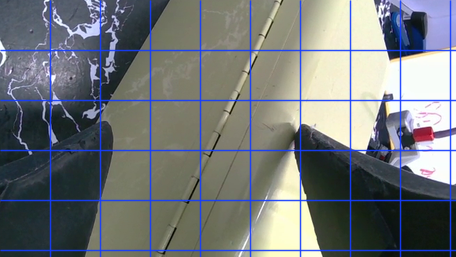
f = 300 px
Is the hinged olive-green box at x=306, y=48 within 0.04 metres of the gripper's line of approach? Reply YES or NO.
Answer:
NO
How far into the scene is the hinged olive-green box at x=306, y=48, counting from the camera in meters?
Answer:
0.160 metres or so.
